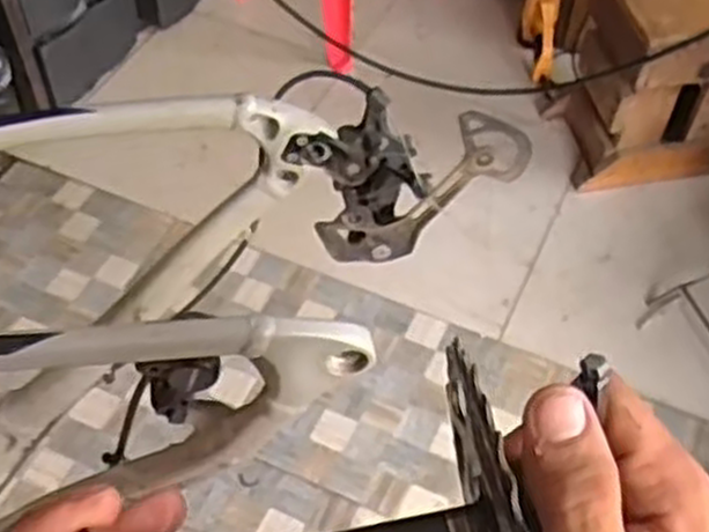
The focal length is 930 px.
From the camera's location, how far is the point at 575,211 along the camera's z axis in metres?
1.907

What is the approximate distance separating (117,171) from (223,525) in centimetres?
86.1

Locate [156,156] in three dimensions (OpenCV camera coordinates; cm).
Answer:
(-42.7, -23.6, 201.4)

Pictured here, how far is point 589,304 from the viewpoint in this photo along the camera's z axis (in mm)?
1782

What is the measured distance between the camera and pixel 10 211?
1878mm

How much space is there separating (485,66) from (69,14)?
0.910 meters

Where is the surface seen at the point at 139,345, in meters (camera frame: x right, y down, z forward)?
(-0.100, 0.037, 0.435)

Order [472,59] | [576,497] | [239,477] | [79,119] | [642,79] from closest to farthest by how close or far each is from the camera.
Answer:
1. [576,497]
2. [79,119]
3. [239,477]
4. [642,79]
5. [472,59]

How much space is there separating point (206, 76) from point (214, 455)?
1876mm

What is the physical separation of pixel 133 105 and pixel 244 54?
1783 millimetres

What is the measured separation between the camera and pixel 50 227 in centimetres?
184.5

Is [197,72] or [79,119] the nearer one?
[79,119]

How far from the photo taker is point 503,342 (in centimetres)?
168.1

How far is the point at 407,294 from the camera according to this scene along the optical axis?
1.791 meters

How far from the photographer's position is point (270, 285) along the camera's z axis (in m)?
1.746

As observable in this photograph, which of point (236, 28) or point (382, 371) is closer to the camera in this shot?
point (382, 371)

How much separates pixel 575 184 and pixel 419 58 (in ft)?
1.563

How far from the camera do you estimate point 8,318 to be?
5.690 ft

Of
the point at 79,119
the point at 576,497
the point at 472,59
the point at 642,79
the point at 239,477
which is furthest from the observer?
the point at 472,59

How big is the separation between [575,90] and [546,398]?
1790 mm

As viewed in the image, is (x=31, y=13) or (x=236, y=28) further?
(x=236, y=28)

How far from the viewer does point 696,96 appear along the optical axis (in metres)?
1.802

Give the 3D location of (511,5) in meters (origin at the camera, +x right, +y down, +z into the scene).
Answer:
(0.380, -0.630, 2.229)
